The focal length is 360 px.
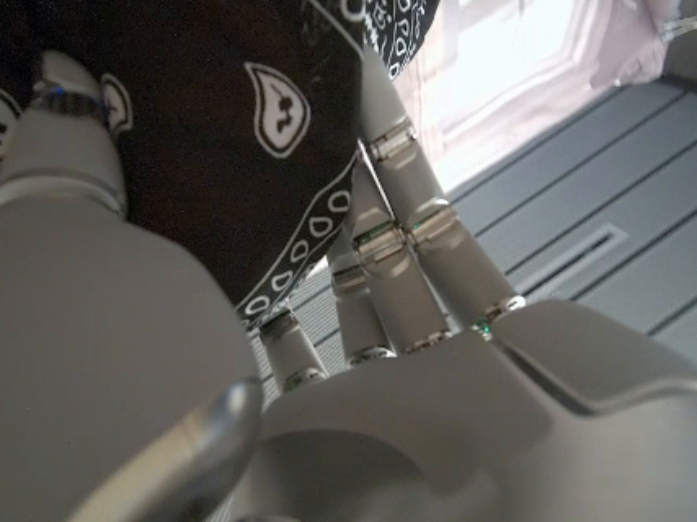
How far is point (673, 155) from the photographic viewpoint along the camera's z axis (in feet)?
4.948

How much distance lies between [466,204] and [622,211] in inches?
21.35

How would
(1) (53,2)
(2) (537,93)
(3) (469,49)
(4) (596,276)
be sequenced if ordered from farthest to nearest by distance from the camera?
(4) (596,276) > (2) (537,93) > (3) (469,49) > (1) (53,2)

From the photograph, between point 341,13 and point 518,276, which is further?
point 518,276

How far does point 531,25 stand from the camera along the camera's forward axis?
1.682 ft

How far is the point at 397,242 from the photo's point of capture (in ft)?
0.345

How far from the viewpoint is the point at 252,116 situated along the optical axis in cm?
8.4

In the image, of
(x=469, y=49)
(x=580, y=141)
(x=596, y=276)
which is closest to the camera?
(x=469, y=49)

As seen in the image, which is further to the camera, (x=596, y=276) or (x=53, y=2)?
(x=596, y=276)

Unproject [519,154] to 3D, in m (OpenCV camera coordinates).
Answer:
(0.767, -0.442, 1.722)

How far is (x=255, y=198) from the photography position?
88mm

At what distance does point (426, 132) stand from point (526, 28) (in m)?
0.169

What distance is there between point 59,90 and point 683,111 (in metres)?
2.162

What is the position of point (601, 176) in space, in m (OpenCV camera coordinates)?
(1.001, -0.305, 1.540)

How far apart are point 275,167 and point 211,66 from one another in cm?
2.4

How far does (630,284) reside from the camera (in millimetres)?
1278

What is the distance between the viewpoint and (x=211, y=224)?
85mm

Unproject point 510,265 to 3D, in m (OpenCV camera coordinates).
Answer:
(0.594, 0.016, 1.403)

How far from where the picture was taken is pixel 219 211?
8.5cm

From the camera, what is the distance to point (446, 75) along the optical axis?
1.663ft

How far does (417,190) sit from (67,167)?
0.271 ft

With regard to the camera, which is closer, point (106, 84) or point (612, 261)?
point (106, 84)

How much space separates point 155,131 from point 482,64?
0.544m
